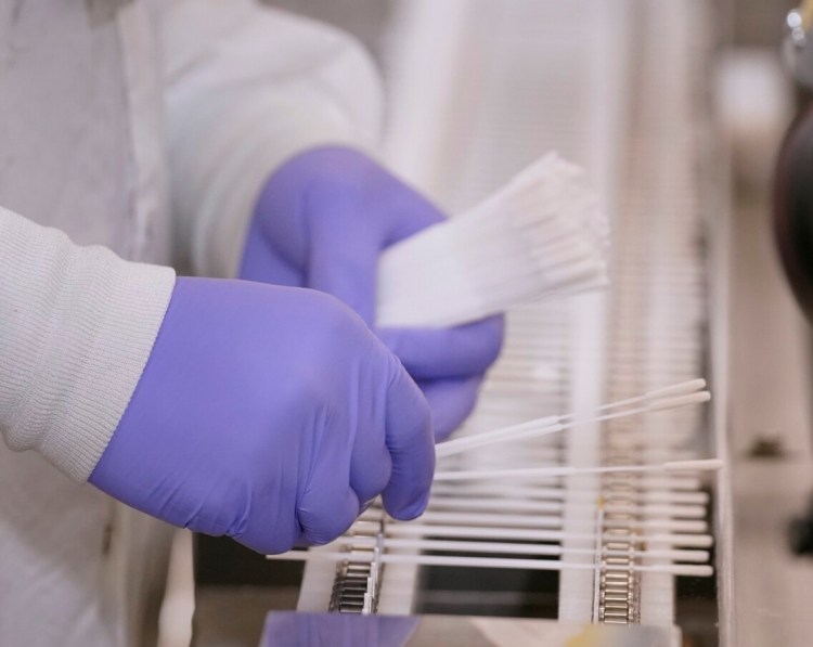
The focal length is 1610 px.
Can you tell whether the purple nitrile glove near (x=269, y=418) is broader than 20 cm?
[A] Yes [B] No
B
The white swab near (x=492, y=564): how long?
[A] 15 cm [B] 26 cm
A
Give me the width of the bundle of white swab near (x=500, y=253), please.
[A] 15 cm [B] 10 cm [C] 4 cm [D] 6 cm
C
